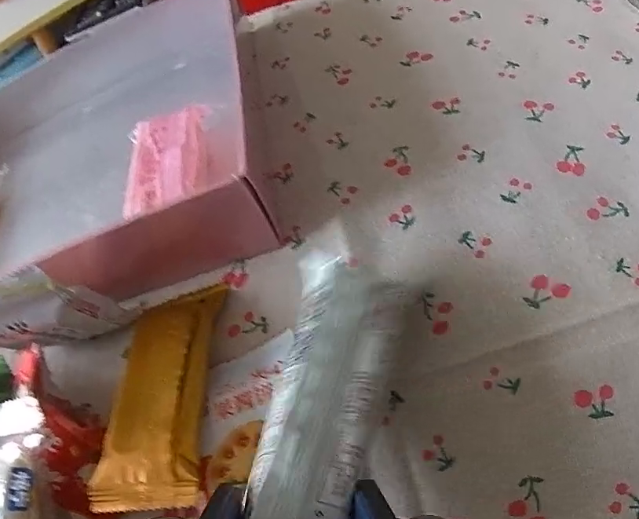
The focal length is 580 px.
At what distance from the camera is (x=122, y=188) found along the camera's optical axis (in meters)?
0.311

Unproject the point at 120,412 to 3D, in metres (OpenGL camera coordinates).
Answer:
(-0.071, -0.053, -0.194)

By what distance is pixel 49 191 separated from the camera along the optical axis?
0.334 metres

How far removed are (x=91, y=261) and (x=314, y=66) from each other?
0.543 ft

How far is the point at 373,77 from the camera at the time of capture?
29.8 cm

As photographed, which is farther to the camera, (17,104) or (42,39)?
(42,39)

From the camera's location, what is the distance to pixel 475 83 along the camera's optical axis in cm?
27.4

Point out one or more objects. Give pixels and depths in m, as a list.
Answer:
- long silver packet (323, 441): 0.128 m

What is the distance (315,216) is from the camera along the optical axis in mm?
254

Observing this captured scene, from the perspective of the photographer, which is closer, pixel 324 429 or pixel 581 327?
pixel 324 429

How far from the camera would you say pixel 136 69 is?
372 mm

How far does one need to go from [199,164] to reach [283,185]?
0.132 ft

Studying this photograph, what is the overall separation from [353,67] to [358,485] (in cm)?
24.3

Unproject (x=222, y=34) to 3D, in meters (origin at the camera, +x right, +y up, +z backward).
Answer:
(-0.062, 0.150, -0.363)

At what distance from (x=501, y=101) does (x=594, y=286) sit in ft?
0.353

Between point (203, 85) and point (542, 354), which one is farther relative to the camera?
point (203, 85)

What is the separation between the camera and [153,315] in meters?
0.233

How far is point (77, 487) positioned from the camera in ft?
0.633
